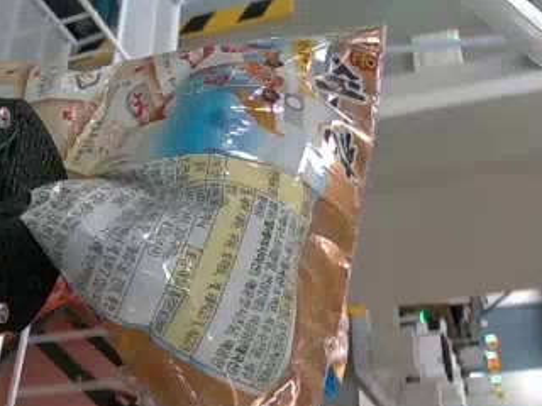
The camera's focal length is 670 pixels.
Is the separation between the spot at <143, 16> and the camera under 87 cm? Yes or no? No.
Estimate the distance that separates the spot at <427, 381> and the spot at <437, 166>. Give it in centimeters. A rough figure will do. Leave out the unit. 627
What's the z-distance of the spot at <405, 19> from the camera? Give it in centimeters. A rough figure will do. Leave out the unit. 173
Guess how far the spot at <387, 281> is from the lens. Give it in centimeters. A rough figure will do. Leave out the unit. 201
